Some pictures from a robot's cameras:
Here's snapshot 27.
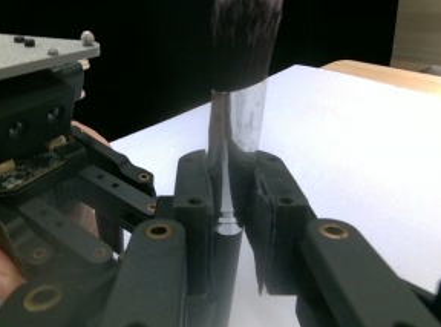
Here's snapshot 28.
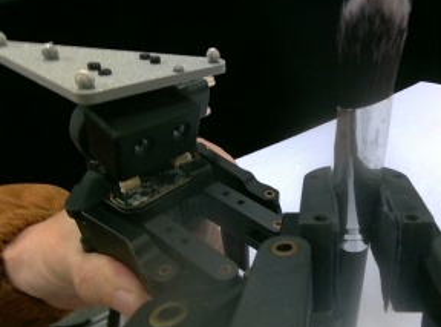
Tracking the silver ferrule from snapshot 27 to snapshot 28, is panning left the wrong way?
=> yes
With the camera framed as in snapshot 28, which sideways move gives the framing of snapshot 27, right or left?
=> right
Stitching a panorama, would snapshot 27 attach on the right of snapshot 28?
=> yes
